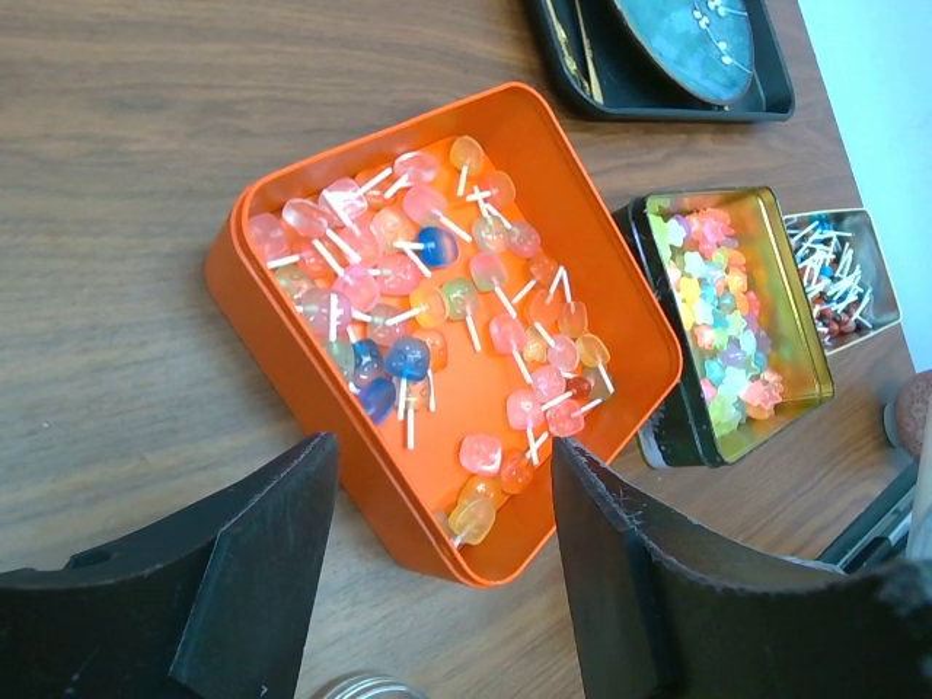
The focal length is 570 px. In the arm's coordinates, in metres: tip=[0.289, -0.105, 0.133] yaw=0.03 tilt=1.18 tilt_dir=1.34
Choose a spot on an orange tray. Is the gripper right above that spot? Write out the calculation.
Orange tray: at (399, 487)
Spot straight below the gripper: (306, 472)
Error right in the image ≈ 0.022 m
Error up in the image ≈ -0.008 m
Image right, in the arm's axes = (cos(yaw), sin(yaw)) = (cos(0.03), sin(0.03)) = (1.000, 0.030)
Image up, in the arm's axes = (-sin(yaw), cos(yaw)) = (-0.030, 1.000)
Move = error right · image right + error up · image up = 0.022 · (1.000, 0.030) + (-0.008) · (-0.030, 1.000) = (0.022, -0.007) m
New position = tip + move = (0.289, -0.105) + (0.022, -0.007) = (0.311, -0.112) m
Distance to move = √(0.022² + (-0.007)²) = 0.023 m
Lined up (within 0.02 m)? 0.023 ≥ 0.02, so no
